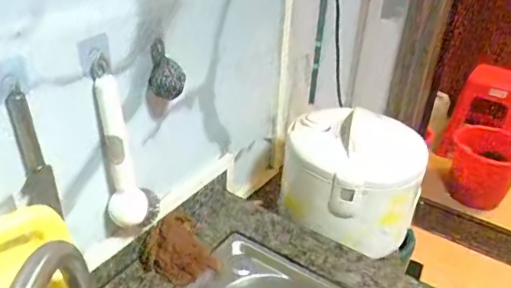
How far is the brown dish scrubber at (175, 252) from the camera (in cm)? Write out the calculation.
Edges: (156, 224), (193, 281)
Physical size ≈ 11.8 cm
Size in the image = √((193 − 156)² + (281 − 224)²) = 68 px
Focal length ≈ 470 px
Depth = focal length × physical size / size in the image = 470 × 11.8 / 68 = 81.6 cm
